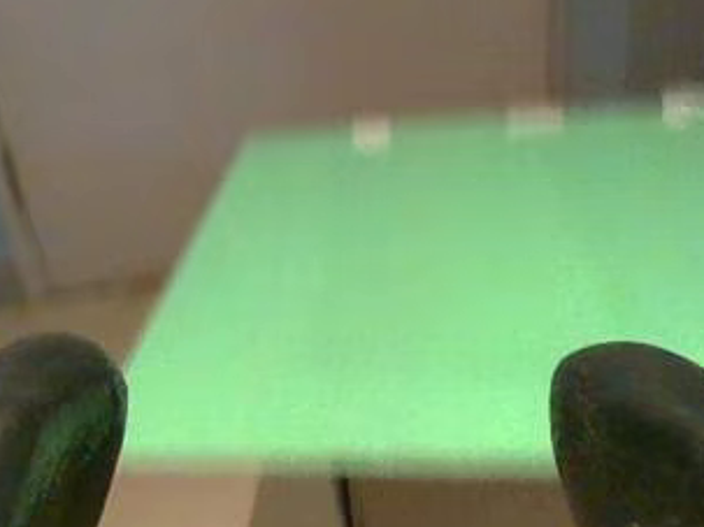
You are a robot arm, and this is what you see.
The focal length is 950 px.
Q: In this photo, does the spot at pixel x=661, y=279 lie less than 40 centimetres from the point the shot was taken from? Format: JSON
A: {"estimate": false}
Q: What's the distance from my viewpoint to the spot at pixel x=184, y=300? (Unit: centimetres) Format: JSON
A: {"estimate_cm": 66.6}
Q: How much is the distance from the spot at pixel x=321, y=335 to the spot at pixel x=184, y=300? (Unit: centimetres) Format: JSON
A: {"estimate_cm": 11.7}
